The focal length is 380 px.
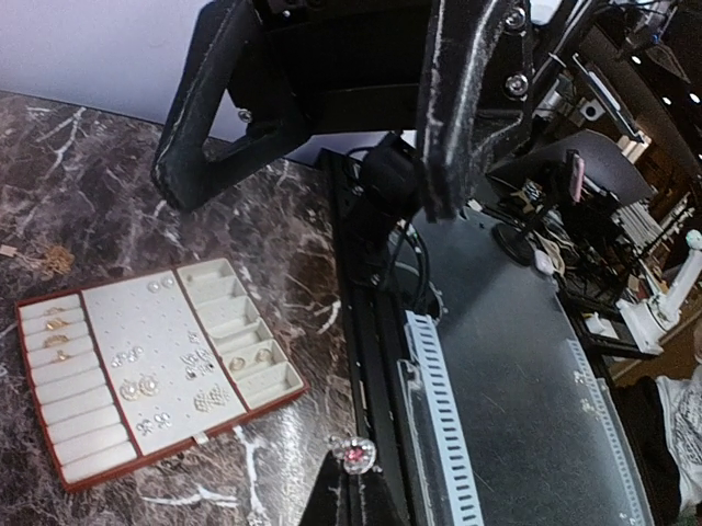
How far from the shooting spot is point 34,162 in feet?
1.122

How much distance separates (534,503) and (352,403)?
0.829 ft

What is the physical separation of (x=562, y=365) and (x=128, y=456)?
0.603 meters

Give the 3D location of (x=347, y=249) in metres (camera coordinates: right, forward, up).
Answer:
(0.007, 0.475, 0.020)

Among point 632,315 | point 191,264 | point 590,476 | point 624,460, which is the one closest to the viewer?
point 191,264

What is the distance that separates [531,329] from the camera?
0.559 m

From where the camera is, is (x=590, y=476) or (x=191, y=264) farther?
(x=590, y=476)

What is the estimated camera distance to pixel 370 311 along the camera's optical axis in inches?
16.98

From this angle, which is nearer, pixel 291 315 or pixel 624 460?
pixel 291 315

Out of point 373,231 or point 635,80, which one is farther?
point 635,80

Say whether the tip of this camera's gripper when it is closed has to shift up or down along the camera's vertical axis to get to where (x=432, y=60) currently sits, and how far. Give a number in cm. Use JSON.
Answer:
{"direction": "up", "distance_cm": 9.2}

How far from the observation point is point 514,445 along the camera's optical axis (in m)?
0.380

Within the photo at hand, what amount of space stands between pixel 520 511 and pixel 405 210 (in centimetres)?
37.0

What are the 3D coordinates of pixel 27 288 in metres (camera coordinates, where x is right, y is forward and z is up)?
(-0.283, 0.257, -0.022)

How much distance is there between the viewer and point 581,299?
2.304 ft

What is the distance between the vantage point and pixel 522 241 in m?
0.736

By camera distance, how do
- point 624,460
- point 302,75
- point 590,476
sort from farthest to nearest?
point 624,460, point 590,476, point 302,75

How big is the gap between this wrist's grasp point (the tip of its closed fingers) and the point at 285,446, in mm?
219

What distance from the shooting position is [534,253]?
28.96 inches

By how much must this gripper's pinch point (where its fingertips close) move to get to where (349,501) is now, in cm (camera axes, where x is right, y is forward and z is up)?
(-0.1, -2.1, 0.2)

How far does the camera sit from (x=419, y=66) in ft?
0.392

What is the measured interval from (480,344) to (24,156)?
647 mm

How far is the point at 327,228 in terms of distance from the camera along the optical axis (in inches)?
19.73

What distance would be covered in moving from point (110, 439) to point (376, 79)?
0.266 m

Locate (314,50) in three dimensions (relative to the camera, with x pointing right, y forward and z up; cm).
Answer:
(-1.0, 12.7, 8.1)

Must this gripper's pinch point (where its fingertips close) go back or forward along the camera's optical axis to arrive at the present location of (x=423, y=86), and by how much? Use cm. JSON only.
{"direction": "back", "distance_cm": 3.2}

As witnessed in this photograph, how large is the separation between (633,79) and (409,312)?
5247 millimetres
